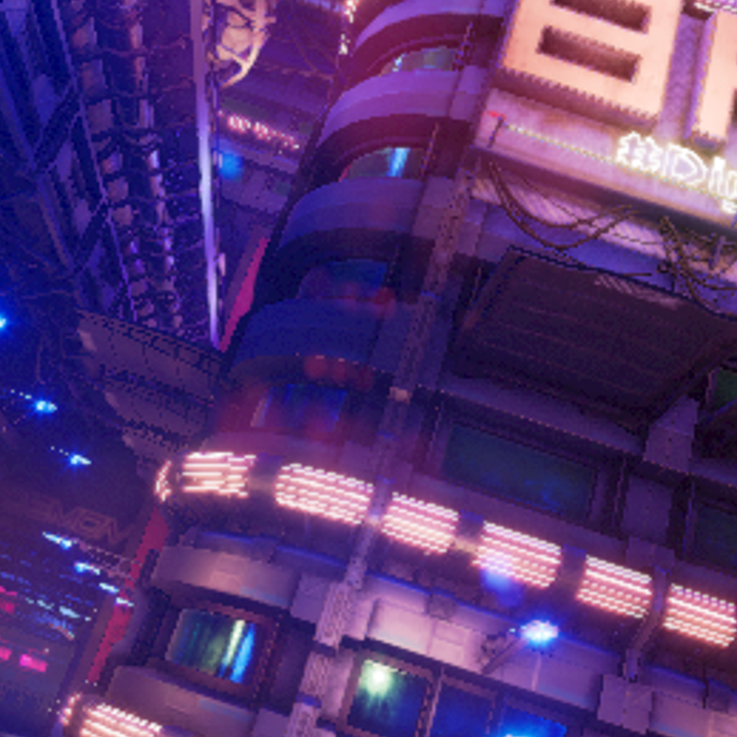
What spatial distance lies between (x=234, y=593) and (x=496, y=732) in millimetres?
5015

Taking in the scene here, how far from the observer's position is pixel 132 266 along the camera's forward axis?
3025cm

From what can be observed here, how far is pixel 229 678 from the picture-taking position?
52.7ft

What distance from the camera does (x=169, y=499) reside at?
18.7 metres

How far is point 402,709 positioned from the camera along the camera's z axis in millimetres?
16037

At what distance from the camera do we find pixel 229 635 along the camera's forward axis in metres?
16.5

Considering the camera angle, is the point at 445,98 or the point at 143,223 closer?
the point at 445,98

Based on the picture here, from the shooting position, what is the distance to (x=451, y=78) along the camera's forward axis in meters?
19.9

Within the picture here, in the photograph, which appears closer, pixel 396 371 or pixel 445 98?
pixel 396 371

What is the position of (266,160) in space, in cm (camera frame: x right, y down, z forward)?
(-625, -1260, 5442)

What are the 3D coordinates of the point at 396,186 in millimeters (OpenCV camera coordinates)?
(571, -3829, 18935)

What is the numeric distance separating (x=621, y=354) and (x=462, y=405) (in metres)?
3.23

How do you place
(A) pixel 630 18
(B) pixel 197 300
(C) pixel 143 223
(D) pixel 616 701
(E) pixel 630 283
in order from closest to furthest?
(E) pixel 630 283 → (D) pixel 616 701 → (A) pixel 630 18 → (C) pixel 143 223 → (B) pixel 197 300

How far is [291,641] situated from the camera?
15.8m

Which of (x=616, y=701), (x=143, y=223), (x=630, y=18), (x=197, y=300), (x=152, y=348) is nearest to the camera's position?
(x=616, y=701)

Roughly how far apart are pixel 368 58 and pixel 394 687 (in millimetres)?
14980

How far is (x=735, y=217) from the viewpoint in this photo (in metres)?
18.2

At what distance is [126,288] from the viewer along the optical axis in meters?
29.2

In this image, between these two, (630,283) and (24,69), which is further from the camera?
(24,69)

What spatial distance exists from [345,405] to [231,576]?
3718 millimetres

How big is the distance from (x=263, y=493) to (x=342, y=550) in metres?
1.77

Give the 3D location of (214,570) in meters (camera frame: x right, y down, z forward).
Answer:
(-2.77, 3.59, 16.36)

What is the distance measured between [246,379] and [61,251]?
651 cm
